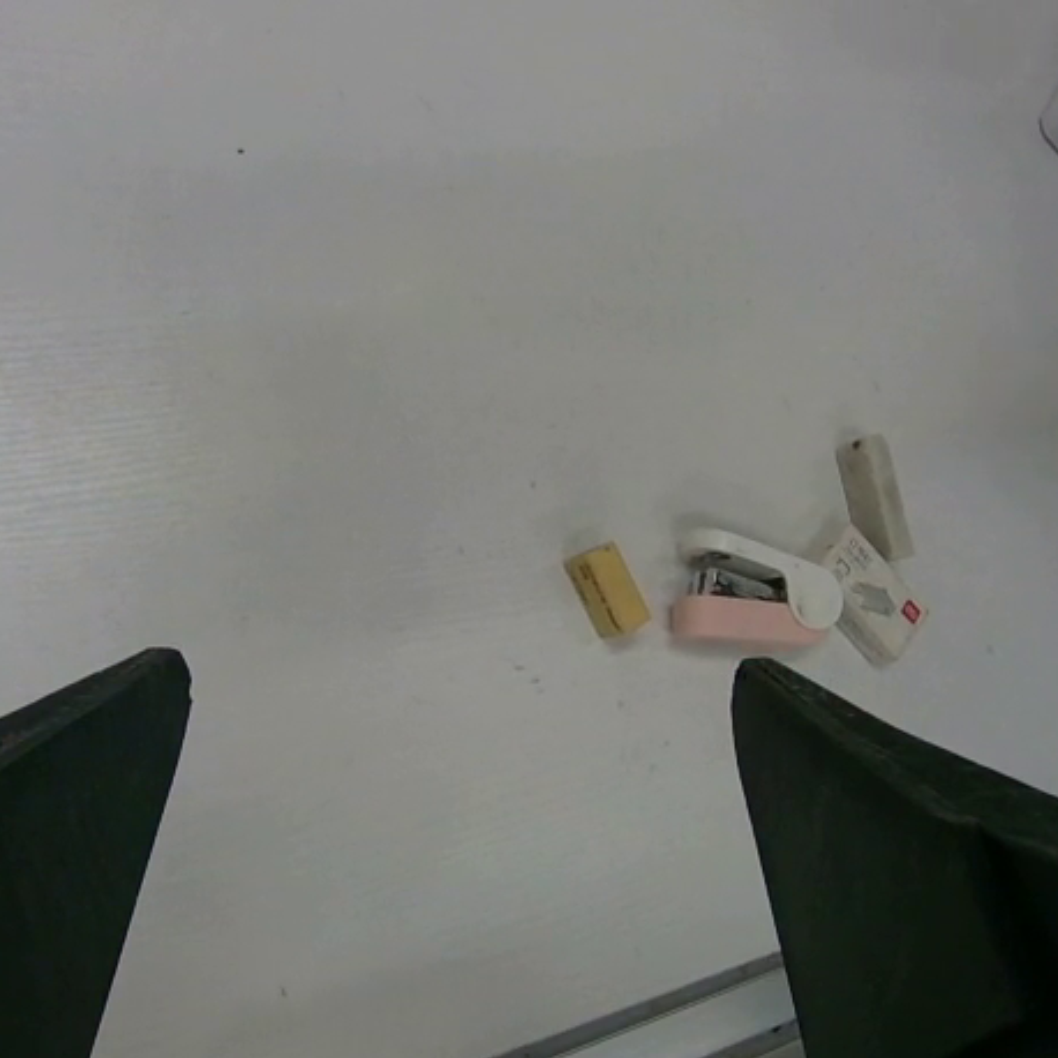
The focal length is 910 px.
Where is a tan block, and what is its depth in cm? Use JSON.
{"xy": [606, 587], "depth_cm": 32.4}
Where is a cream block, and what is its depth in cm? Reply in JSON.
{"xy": [874, 486], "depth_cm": 37.7}
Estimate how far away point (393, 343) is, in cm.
32.9
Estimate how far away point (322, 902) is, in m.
0.290
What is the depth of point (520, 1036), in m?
0.306
